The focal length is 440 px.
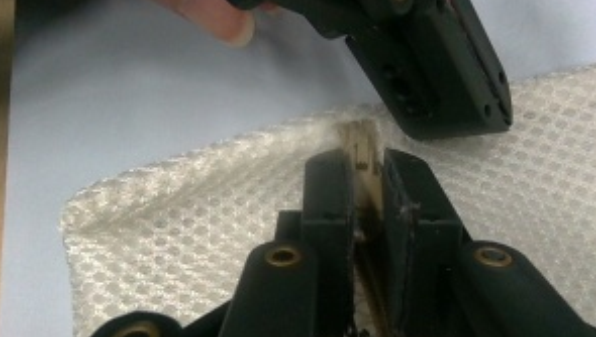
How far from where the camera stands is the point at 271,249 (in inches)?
2.80

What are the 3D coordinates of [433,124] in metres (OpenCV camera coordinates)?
(0.030, -0.010, 0.097)

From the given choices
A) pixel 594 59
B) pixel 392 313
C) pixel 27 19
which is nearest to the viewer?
pixel 392 313

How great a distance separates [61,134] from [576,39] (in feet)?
0.537

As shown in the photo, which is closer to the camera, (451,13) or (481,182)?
(451,13)

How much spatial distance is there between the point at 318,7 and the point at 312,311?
0.058m

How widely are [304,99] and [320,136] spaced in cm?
2.8

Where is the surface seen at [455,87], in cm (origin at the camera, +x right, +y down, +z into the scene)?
(3.5, -1.8, 9.6)

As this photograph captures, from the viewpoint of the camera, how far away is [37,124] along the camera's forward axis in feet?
0.471

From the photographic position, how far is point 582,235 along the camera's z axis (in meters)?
0.106

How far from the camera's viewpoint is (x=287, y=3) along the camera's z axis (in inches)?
3.34

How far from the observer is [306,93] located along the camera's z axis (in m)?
0.136

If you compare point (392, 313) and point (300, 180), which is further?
point (300, 180)

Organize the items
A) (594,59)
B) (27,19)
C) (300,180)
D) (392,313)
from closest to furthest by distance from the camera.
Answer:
(392,313) → (300,180) → (594,59) → (27,19)

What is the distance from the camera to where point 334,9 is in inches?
3.37

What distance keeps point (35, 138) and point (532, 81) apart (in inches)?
5.96

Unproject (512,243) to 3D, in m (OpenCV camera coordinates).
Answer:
(0.052, 0.018, 0.104)

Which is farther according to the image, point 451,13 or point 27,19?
point 27,19

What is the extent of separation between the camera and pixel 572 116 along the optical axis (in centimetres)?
11.9

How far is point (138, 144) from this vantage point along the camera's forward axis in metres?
0.136

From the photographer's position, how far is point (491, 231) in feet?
0.338

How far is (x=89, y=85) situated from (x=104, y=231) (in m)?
0.056

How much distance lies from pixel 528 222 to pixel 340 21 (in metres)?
0.070
